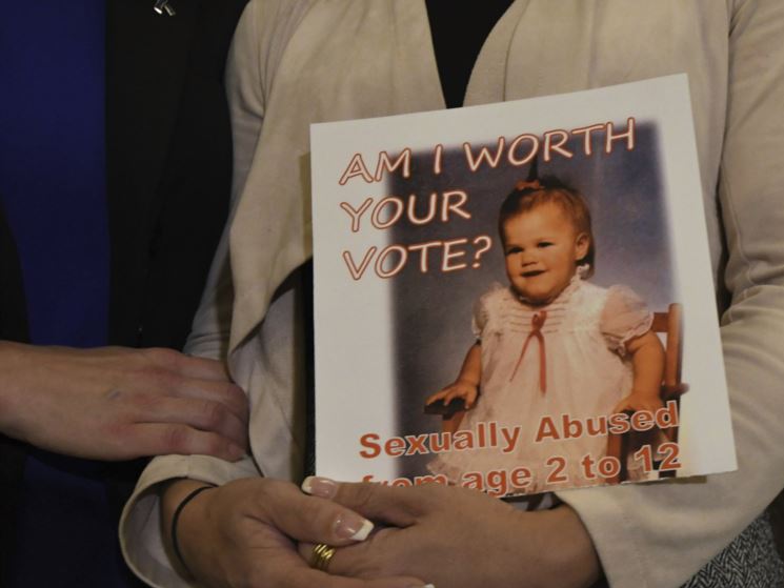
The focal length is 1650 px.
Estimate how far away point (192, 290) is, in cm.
130.2
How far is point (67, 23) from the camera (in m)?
1.30
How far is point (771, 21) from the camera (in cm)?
109.8
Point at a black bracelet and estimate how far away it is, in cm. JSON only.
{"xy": [178, 523], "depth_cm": 105.9}
